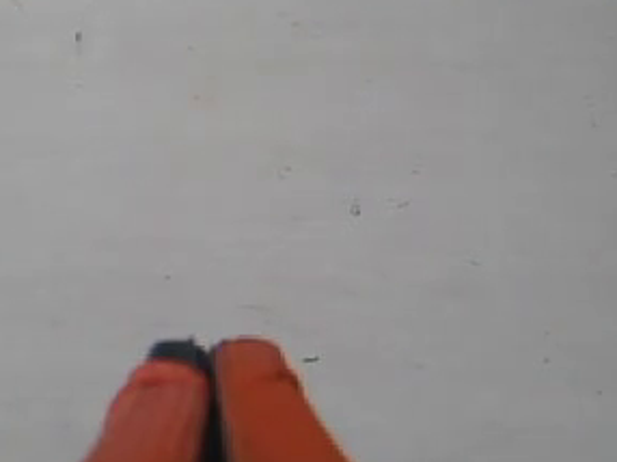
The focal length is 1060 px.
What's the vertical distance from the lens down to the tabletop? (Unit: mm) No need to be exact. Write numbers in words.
Two hundred sixty-six millimetres

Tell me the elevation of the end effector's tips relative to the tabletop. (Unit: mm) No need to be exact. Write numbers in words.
One hundred seventy millimetres

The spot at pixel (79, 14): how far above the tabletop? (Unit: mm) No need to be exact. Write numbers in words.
Zero millimetres

